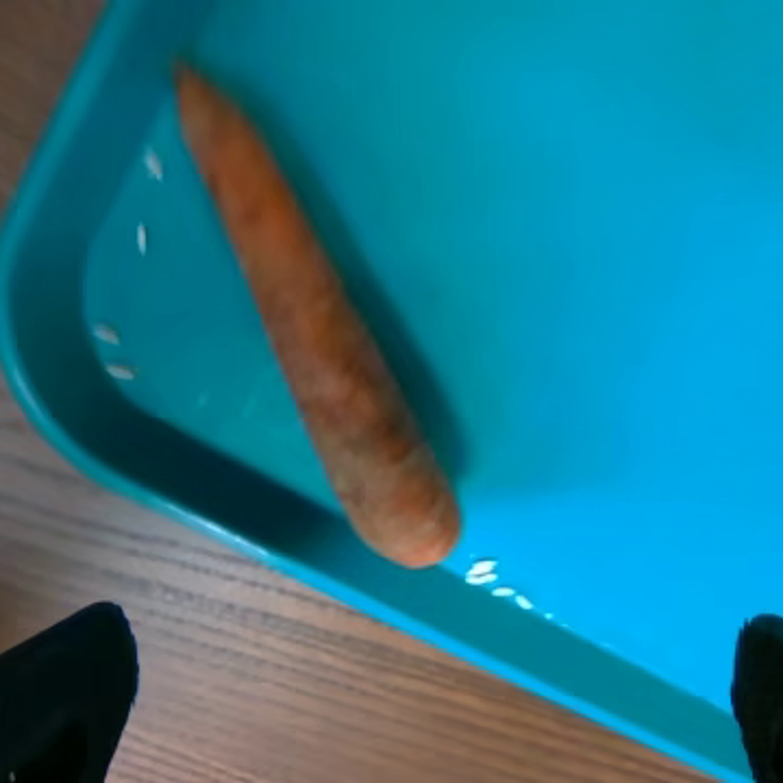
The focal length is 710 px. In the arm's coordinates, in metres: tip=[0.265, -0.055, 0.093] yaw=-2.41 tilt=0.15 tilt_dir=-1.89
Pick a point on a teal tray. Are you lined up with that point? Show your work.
Teal tray: at (723, 227)
Spot straight below the gripper: (394, 423)
Error right in the picture ≈ 0.083 m
Error up in the picture ≈ 0.040 m
Picture right, in the arm's axes = (cos(yaw), sin(yaw)) = (cos(-2.41), sin(-2.41)) = (-0.744, -0.668)
Picture up, in the arm's axes = (-sin(yaw), cos(yaw)) = (0.668, -0.744)
Move = error right * picture right + error up * picture up = 0.083 * (-0.744, -0.668) + 0.040 * (0.668, -0.744) = (-0.035, -0.085) m
New position = tip + move = (0.265, -0.055) + (-0.035, -0.085) = (0.230, -0.140) m
Distance to move = sqrt((-0.035)^2 + (-0.085)^2) = 0.092 m
Lined up (within 0.02 m)? 0.092 >= 0.02, so no
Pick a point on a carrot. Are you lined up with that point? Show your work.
Carrot: at (383, 470)
Spot straight below the gripper: (394, 423)
Error right in the picture ≈ -0.003 m
Error up in the picture ≈ -0.011 m
Picture right, in the arm's axes = (cos(yaw), sin(yaw)) = (cos(-2.41), sin(-2.41)) = (-0.744, -0.668)
Picture up, in the arm's axes = (-sin(yaw), cos(yaw)) = (0.668, -0.744)
Move = error right * picture right + error up * picture up = -0.003 * (-0.744, -0.668) + (-0.011) * (0.668, -0.744) = (-0.005, 0.010) m
New position = tip + move = (0.265, -0.055) + (-0.005, 0.010) = (0.260, -0.045) m
Distance to move = sqrt((-0.005)^2 + 0.010^2) = 0.011 m
Lined up (within 0.02 m)? 0.011 < 0.02, so yes
